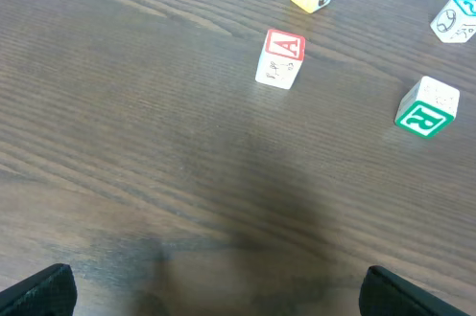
Prompt: Along the approach axis, how far is the green-faced cube located at (429, 103) ahead of the jaws? A rough figure will do. Don't use digits.
Response: Fifteen centimetres.

Prompt: Lining up with the green-faced cube located at (429, 103) — what's the left/right and up/down move for the gripper? A rough figure will do. Don't use digits.
Response: Sixteen centimetres to the right, two centimetres up.

